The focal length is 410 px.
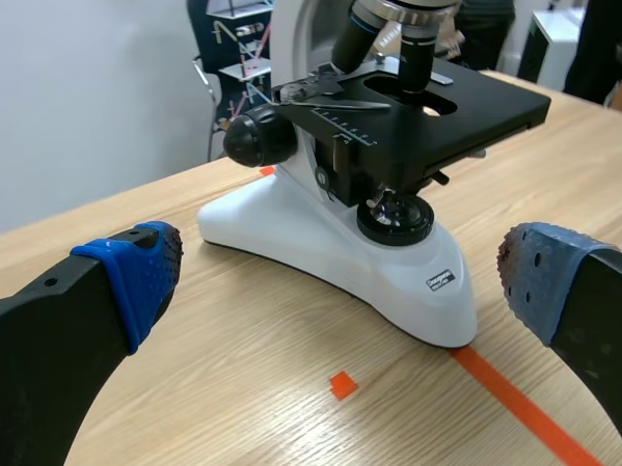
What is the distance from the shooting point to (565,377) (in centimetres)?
31.5

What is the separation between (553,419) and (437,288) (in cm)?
12.4

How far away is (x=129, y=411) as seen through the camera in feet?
1.016

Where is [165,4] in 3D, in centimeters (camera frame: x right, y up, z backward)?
(-47.9, 75.3, -135.0)

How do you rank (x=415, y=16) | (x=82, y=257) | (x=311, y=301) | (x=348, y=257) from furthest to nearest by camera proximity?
(x=311, y=301)
(x=348, y=257)
(x=415, y=16)
(x=82, y=257)

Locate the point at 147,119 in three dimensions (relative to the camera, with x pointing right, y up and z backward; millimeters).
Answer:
(-570, 396, -1428)

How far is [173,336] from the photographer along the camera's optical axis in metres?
0.361

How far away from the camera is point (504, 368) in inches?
12.71

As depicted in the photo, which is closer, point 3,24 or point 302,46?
point 302,46

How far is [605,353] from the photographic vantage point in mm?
81

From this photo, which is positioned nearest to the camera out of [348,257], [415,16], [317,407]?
[415,16]

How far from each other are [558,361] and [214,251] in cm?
33.8

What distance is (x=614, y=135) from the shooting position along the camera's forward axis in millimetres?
600

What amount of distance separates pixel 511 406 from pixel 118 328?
303mm

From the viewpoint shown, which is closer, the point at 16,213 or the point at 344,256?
the point at 344,256

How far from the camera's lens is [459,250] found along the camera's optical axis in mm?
347

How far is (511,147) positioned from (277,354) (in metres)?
0.456

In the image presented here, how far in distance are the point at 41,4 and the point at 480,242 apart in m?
1.287

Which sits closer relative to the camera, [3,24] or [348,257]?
[348,257]

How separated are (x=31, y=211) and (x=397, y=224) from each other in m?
1.291

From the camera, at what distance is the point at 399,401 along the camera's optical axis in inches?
12.07

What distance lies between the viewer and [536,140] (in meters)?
0.601

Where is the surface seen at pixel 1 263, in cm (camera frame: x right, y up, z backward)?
(-34.6, -3.4, -44.8)
